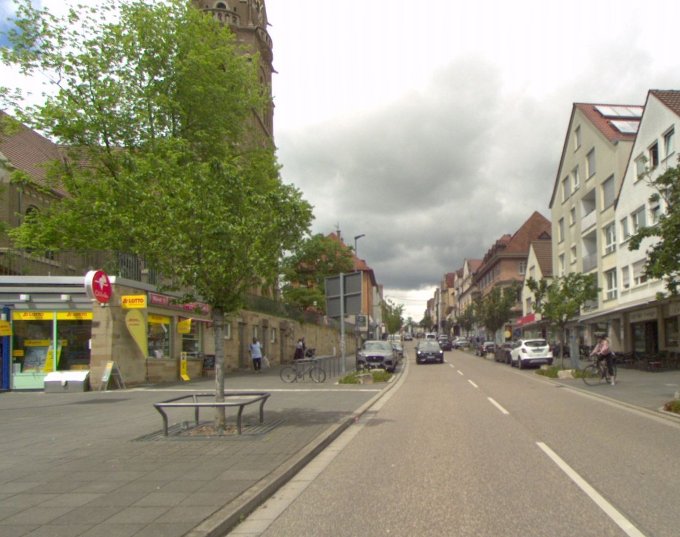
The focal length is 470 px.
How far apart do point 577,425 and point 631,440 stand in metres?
1.57

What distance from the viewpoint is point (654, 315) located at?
2030cm

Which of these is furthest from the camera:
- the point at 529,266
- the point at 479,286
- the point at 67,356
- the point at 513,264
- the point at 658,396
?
the point at 479,286

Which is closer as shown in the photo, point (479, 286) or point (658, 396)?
point (658, 396)

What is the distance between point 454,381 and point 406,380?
2.32m

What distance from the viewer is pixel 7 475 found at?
6438 millimetres

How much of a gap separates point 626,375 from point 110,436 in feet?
58.6

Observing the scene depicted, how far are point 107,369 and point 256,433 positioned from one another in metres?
9.77

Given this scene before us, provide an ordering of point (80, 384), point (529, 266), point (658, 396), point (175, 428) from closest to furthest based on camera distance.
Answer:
point (175, 428), point (658, 396), point (80, 384), point (529, 266)

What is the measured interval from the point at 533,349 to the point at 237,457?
64.2 feet

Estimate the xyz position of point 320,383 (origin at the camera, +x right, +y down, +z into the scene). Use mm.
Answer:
(-618, 4389, 18188)

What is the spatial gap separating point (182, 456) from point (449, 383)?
12.4m

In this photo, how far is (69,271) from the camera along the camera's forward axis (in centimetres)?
4173

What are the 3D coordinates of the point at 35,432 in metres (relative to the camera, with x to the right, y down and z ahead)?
(-5.35, 3.06, 9.65)

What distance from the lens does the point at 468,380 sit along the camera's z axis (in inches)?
730

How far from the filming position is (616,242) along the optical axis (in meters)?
25.2

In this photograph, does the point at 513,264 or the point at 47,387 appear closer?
the point at 47,387

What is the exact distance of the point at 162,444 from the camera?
780 cm

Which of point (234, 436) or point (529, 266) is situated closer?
point (234, 436)

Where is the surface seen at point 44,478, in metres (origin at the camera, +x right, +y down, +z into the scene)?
(-3.36, 2.51, 6.14)

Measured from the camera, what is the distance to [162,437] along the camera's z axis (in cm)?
781

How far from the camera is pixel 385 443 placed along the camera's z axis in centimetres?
766

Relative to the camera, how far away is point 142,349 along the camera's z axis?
58.1ft
